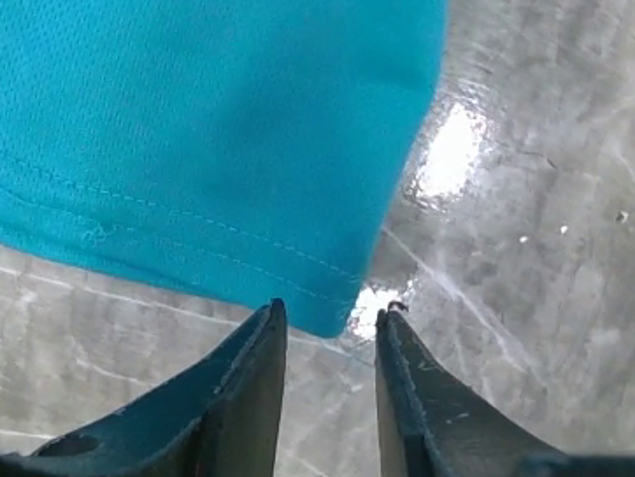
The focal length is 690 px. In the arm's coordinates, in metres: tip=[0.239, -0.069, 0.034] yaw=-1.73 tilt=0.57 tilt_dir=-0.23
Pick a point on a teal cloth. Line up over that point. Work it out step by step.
Teal cloth: pixel (135, 49)
Spot straight below the gripper: (329, 279)
Gap right in the image ≈ -0.043 m
Gap up in the image ≈ 0.056 m
Image right, in the arm's axes = (cos(yaw), sin(yaw)) = (cos(-1.73), sin(-1.73)) = (-0.159, -0.987)
Image up, in the arm's axes = (-sin(yaw), cos(yaw)) = (0.987, -0.159)
Move = gap right × image right + gap up × image up = -0.043 × (-0.159, -0.987) + 0.056 × (0.987, -0.159) = (0.062, 0.034) m
Target = tip + move = (0.239, -0.069) + (0.062, 0.034) = (0.301, -0.035) m
Length of the move = √(0.062² + 0.034²) = 0.071 m
Lined up before the move (within 0.02 m)? 0.071 ≥ 0.02, so no
